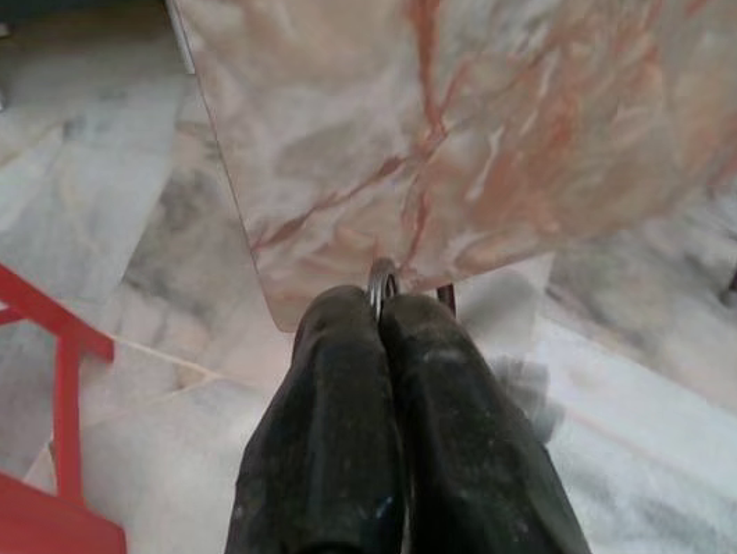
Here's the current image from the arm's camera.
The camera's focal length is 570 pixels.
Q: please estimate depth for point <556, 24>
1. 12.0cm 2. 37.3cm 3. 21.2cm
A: 2
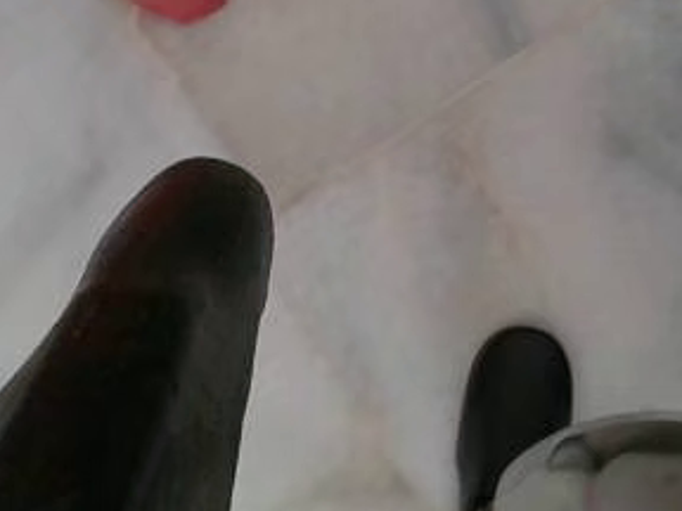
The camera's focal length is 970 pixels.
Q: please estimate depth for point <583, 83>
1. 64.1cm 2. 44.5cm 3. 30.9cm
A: 1
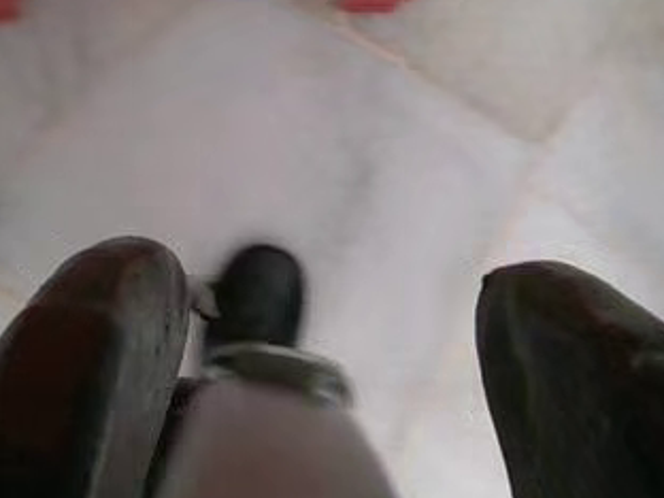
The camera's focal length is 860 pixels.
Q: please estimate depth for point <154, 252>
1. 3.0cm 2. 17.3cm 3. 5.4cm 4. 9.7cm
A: 4
